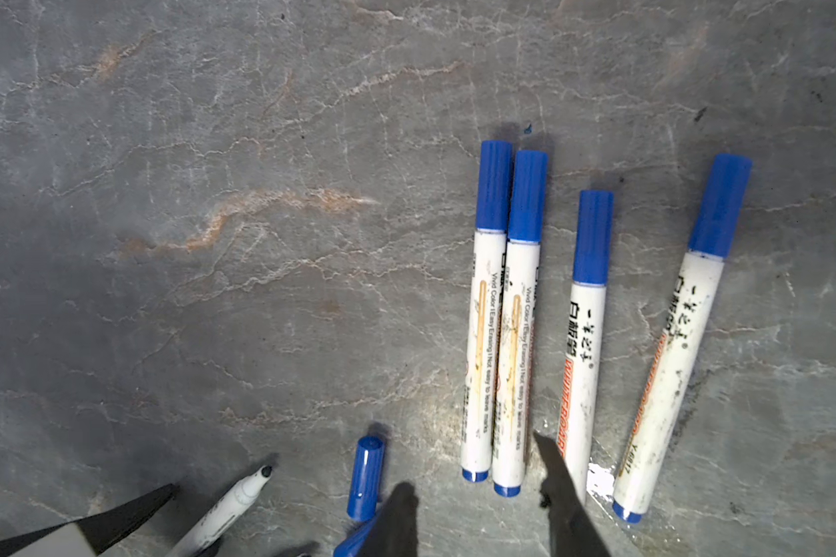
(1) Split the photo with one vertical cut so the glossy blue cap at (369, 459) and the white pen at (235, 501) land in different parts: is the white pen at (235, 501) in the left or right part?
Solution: left
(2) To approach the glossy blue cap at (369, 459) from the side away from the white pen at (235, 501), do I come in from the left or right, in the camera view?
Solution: right
